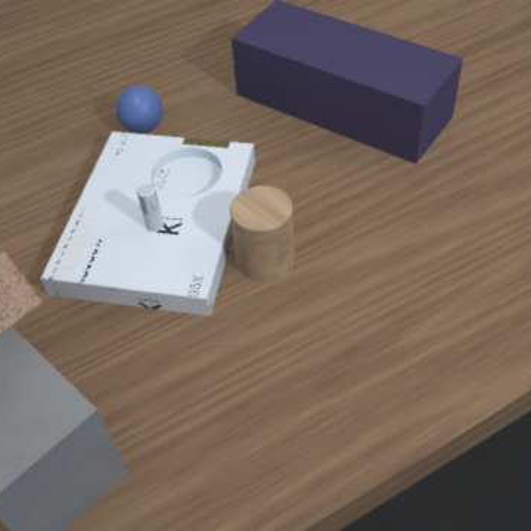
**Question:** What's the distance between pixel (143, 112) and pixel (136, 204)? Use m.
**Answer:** 0.071

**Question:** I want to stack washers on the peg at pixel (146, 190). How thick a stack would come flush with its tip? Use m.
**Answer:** 0.027

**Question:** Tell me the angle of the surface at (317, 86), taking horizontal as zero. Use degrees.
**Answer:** 90

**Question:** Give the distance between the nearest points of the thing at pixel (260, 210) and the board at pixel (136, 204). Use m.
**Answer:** 0.006

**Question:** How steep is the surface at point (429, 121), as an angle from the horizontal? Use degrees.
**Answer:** 90

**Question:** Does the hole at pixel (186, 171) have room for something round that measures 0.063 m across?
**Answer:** No.

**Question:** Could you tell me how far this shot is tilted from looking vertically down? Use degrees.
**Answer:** 39

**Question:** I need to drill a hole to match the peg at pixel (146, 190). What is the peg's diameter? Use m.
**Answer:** 0.010

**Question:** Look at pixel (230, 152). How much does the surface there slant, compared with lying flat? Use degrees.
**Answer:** 0

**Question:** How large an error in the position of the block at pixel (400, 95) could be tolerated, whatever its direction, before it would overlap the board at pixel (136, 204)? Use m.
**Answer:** 0.046

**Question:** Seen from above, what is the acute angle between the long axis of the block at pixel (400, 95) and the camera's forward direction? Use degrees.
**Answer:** 52

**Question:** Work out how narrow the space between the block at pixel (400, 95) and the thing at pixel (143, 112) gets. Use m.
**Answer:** 0.051

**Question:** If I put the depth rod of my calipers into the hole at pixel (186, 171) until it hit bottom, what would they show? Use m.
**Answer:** 0.007

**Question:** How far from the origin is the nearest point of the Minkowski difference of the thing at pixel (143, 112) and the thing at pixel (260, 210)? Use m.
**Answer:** 0.107

